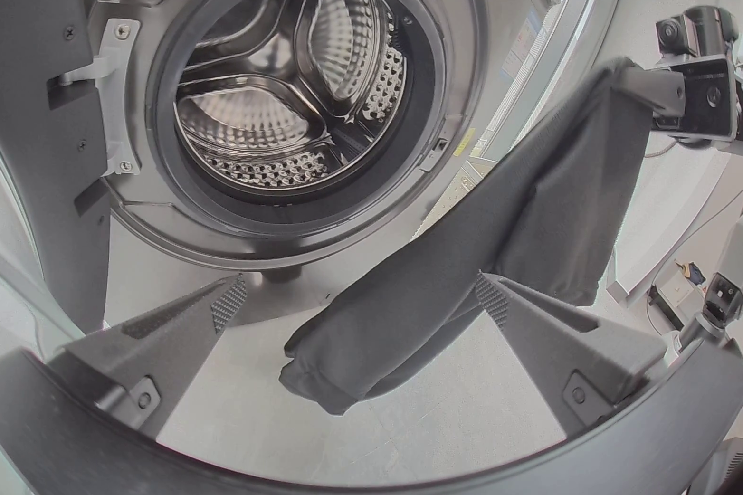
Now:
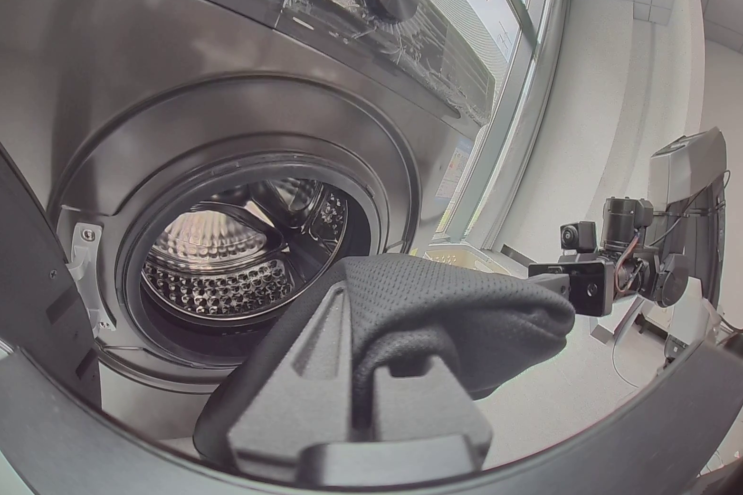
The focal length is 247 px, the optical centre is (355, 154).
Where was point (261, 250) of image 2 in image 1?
[301, 139]
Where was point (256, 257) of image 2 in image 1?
[296, 147]
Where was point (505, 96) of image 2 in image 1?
[562, 21]
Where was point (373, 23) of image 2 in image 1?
out of view
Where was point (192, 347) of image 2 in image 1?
[227, 208]
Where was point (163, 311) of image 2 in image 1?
[197, 167]
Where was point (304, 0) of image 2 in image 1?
out of view
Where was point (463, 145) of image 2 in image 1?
[533, 18]
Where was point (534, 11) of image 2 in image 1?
out of view
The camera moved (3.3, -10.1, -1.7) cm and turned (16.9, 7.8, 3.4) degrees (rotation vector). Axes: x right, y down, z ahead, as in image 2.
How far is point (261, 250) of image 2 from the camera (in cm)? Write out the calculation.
Match in image 1: (301, 139)
Lens distortion: too large to triangulate
Estimated depth ≈ 56.4 cm
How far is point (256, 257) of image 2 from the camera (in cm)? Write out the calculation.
Match in image 1: (296, 147)
Lens distortion: too large to triangulate
Estimated depth ≈ 55.3 cm
